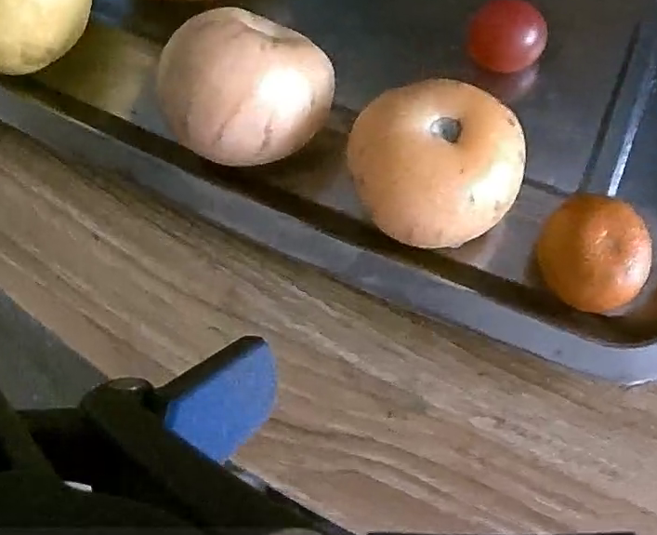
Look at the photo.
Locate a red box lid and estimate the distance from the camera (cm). I can't spot any red box lid.
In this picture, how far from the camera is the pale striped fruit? 18.2cm
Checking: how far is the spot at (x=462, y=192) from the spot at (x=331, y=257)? 4.4cm
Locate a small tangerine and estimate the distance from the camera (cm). (x=594, y=254), 17.8cm
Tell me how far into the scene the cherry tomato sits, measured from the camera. 20.3cm
